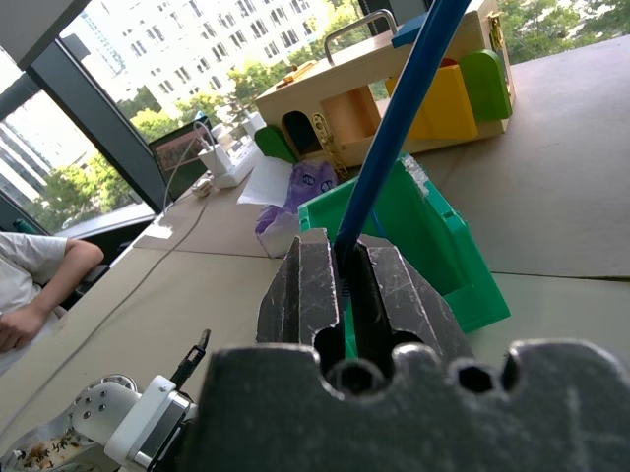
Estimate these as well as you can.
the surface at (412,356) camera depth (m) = 0.062
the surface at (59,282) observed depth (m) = 0.939
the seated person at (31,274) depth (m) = 0.962
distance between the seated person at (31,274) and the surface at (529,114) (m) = 1.115
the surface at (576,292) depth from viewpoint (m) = 0.277
